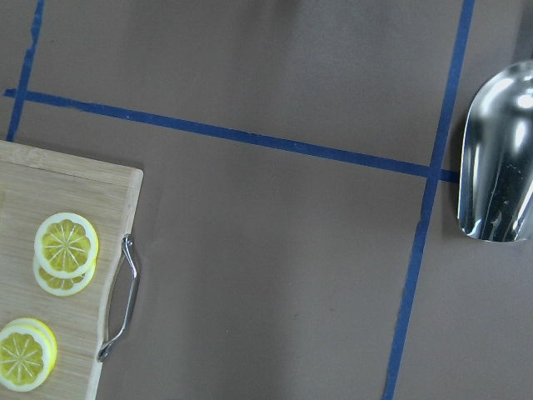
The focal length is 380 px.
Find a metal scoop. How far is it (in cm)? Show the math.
Location: (495, 212)
Opposite edges: (495, 76), (495, 241)
Span in the image = 241 - 76 = 165 px
Real span: about 13.5 cm
Depth = focal length * real span / span in the image = 380 * 13.5 / 165 = 31.1 cm
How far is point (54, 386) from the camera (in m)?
0.350
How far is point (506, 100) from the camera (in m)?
0.306
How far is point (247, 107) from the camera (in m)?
0.359
